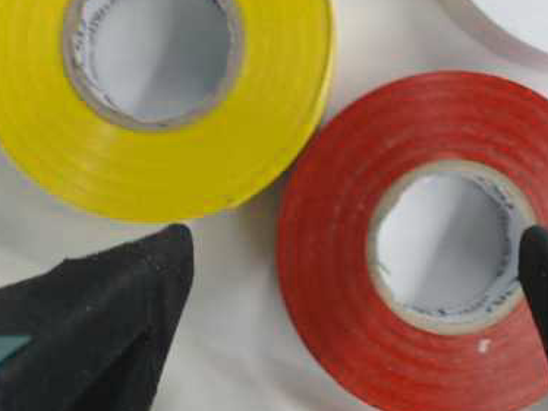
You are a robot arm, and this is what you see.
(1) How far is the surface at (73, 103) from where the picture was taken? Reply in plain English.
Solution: The z-distance from the camera to the surface at (73, 103) is 189 millimeters.
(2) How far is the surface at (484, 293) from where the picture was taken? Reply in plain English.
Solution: The z-distance from the camera to the surface at (484, 293) is 206 millimeters.
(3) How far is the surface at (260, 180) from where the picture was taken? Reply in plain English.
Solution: The z-distance from the camera to the surface at (260, 180) is 190 millimeters.
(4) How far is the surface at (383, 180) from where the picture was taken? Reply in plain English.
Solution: The z-distance from the camera to the surface at (383, 180) is 190 millimeters.
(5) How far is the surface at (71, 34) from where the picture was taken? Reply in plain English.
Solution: The z-distance from the camera to the surface at (71, 34) is 189 millimeters.
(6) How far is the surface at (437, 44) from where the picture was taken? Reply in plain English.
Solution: The z-distance from the camera to the surface at (437, 44) is 209 millimeters.
